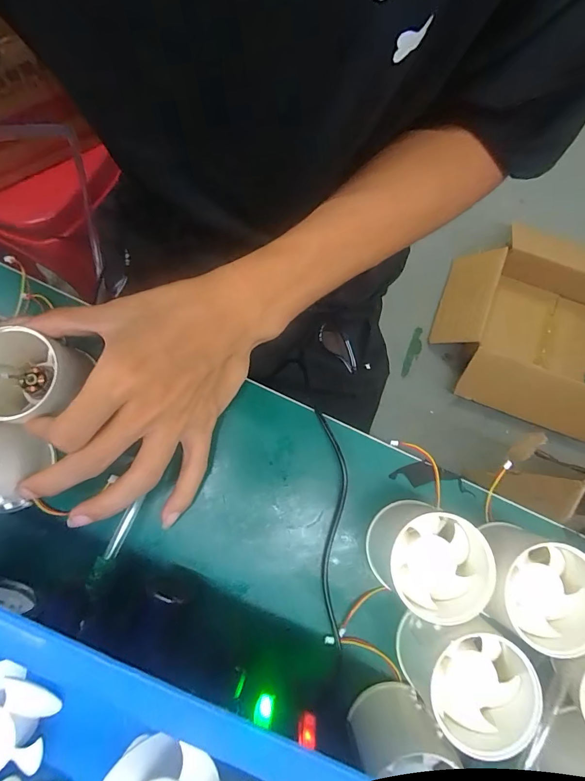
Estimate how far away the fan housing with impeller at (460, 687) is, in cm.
20.2
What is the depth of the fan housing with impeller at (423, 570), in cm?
21.6
